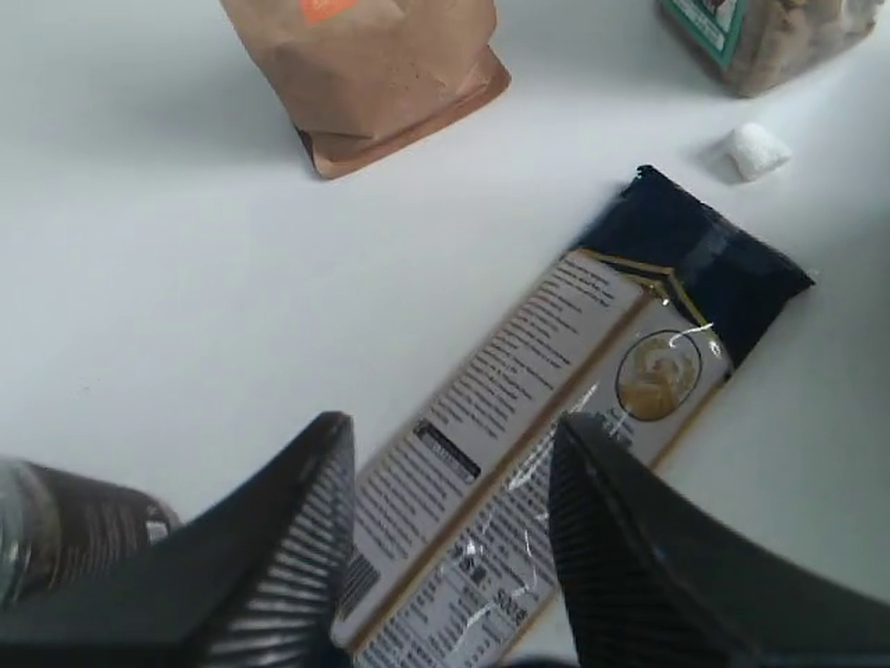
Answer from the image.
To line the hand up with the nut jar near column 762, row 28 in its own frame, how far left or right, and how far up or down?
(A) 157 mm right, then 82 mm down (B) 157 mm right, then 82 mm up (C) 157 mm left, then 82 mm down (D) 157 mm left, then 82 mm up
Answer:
(B) 157 mm right, then 82 mm up
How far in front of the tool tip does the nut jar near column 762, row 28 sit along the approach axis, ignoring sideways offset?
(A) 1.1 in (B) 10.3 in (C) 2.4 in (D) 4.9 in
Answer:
(B) 10.3 in
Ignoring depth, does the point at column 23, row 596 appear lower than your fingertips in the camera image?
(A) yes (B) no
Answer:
(A) yes
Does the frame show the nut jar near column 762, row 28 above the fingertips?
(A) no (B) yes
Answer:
(B) yes
